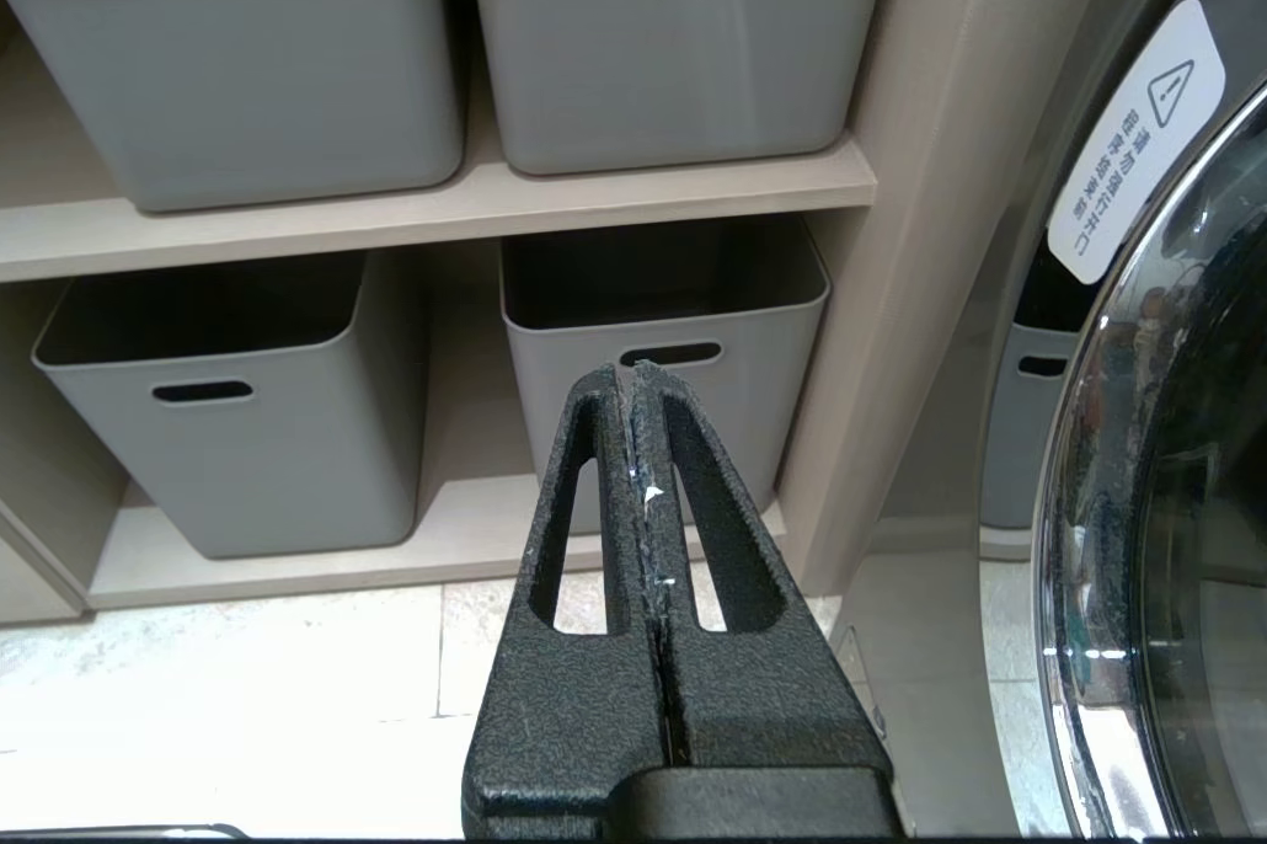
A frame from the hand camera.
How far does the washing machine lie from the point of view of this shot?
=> 320 millimetres
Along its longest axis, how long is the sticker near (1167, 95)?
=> 95 millimetres
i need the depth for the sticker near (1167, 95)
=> 270 millimetres
